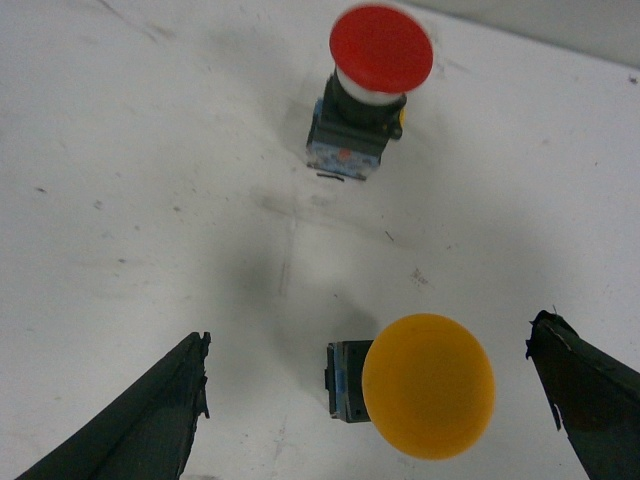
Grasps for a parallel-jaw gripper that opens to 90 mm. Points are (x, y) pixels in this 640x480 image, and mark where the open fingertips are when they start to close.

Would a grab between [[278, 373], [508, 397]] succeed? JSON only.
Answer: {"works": true}

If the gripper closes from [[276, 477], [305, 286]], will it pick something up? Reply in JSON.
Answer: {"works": false, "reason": "misses"}

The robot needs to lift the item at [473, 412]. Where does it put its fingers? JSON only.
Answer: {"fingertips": [[395, 479], [401, 293]]}

